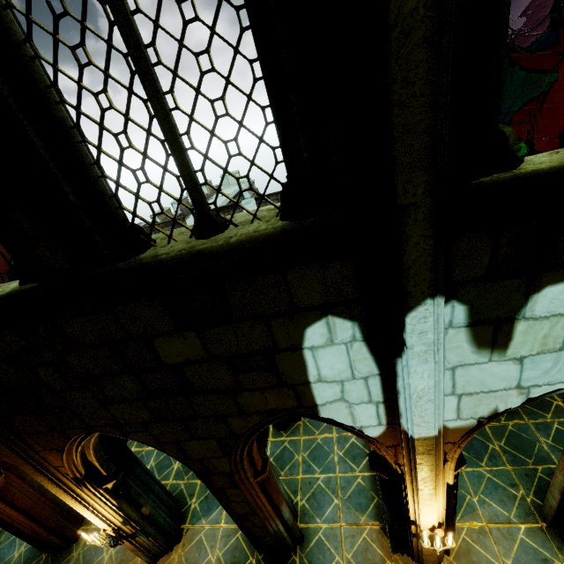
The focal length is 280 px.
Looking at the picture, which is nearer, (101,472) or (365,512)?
(101,472)

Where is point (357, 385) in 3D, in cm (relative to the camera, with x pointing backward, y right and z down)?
(-309, 83, 113)

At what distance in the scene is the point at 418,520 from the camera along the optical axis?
14.3 ft

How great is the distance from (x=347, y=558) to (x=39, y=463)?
6.01m

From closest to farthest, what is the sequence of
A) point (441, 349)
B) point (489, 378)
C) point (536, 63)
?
point (441, 349), point (489, 378), point (536, 63)

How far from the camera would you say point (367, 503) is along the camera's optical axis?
639 cm

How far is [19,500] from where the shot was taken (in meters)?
6.34

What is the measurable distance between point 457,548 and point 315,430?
3773mm

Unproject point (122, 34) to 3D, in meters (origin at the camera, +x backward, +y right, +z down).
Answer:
(-1.91, -1.07, -1.67)

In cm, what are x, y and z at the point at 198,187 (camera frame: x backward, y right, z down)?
(-240, -71, -81)

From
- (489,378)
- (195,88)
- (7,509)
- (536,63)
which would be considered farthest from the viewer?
(536,63)

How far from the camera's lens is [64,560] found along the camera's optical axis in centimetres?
704

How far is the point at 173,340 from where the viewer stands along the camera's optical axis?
299cm

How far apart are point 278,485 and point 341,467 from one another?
225 centimetres

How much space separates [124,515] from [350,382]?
5.95 m

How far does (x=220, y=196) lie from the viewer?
30.5 m

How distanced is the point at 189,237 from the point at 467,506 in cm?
770

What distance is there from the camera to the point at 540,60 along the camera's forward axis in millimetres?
20234

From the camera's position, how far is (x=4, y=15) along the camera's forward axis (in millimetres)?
1936

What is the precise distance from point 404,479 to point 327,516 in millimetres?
3557

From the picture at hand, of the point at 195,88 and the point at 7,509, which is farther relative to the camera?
the point at 7,509

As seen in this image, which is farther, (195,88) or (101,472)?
(101,472)

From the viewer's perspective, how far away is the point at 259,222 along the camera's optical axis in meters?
2.51
